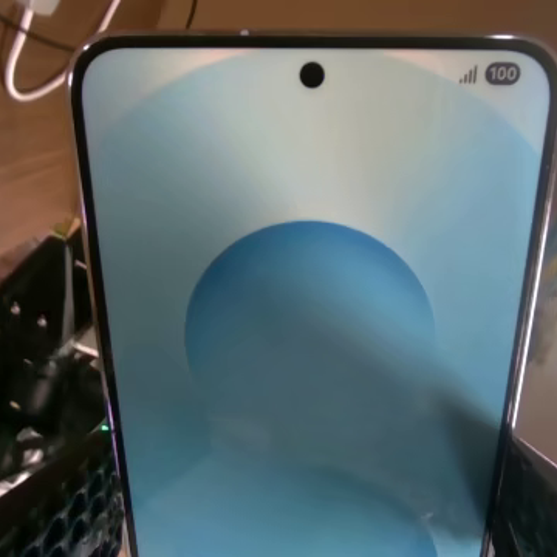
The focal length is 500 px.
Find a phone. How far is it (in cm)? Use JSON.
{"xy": [314, 169], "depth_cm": 7.5}
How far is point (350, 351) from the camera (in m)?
0.08
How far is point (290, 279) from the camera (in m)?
0.08
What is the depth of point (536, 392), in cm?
289.2
